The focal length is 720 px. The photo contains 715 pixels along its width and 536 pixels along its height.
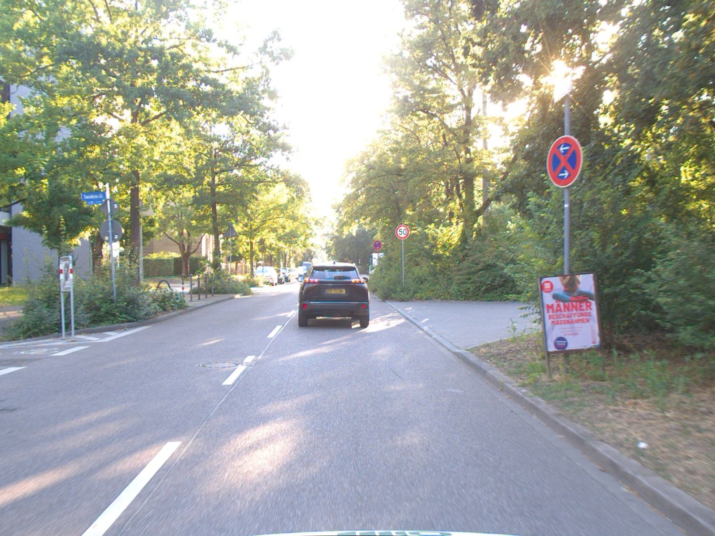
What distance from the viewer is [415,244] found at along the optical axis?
37.2 meters

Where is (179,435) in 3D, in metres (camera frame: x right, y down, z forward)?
(-1.65, 1.48, 6.71)

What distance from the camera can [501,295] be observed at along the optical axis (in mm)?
27174

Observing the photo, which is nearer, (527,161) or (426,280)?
(527,161)

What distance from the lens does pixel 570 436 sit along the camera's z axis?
21.5 feet

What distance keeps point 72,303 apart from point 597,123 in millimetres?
12372

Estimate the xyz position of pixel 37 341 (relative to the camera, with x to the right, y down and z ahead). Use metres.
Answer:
(-7.06, 1.55, 15.92)

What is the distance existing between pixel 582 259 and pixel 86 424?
680 centimetres

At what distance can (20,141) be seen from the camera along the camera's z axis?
20840mm

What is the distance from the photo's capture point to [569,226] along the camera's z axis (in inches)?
398

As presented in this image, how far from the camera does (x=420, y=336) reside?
15733 mm

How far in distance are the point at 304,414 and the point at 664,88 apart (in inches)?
216

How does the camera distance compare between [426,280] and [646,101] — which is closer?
[646,101]

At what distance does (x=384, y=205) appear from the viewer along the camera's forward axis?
160ft

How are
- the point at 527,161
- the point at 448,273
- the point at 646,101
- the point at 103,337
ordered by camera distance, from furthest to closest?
the point at 448,273 > the point at 103,337 > the point at 527,161 > the point at 646,101

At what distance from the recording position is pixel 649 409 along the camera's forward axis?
22.1ft

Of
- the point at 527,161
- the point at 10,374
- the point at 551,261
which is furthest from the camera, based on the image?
the point at 527,161

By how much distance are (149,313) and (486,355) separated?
1088 centimetres

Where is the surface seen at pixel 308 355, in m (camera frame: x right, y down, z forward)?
(-0.84, 1.43, 12.39)

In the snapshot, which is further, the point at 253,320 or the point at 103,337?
the point at 253,320

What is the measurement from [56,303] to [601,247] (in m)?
13.0

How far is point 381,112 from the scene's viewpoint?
109 feet

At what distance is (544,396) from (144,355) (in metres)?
7.71
